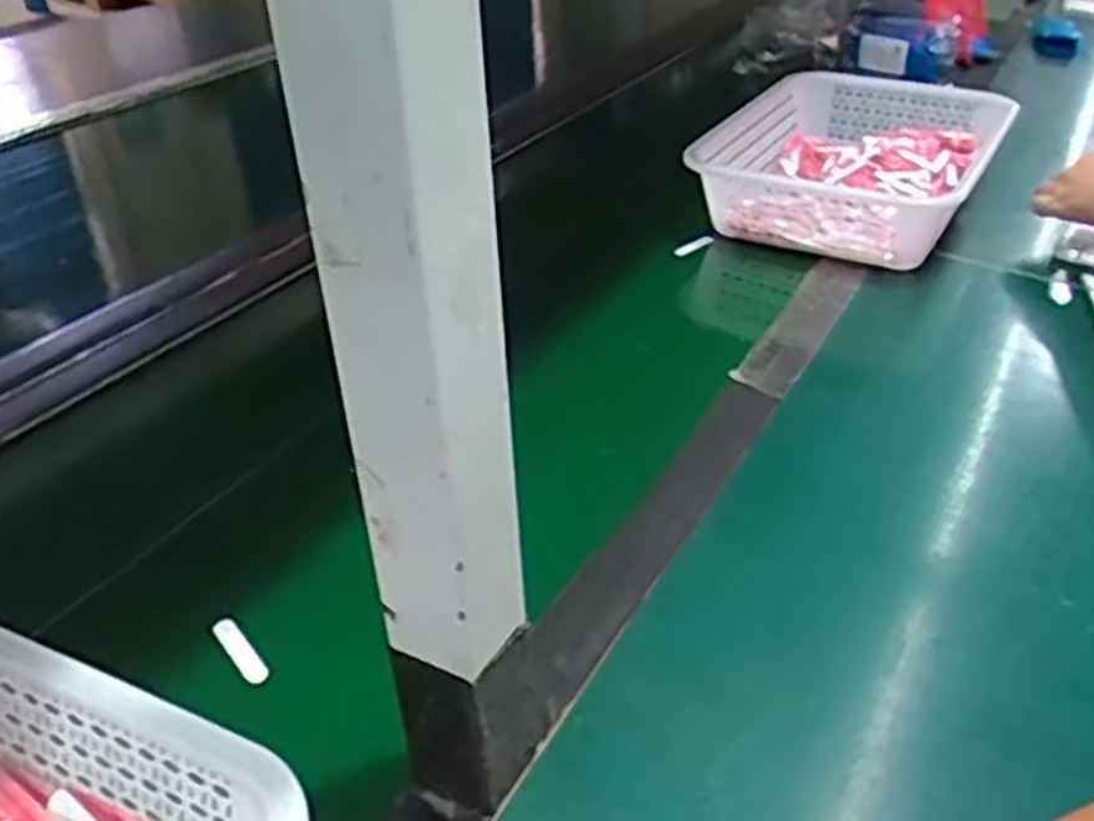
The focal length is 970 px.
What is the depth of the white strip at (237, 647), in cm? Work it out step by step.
Opposite edges: (217, 620), (264, 683)
Physical span: about 4.2 cm
Span in the image = sqrt((264 - 217)^2 + (683 - 620)^2) = 79 px
Distance = focal length * physical span / span in the image = 970 * 4.2 / 79 = 51.6 cm
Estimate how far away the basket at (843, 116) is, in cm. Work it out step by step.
Opposite edges: (687, 147), (976, 185)
Physical span: about 31.6 cm
Span in the image = sqrt((976 - 687)^2 + (185 - 147)^2) = 291 px
Distance = focal length * physical span / span in the image = 970 * 31.6 / 291 = 105.3 cm
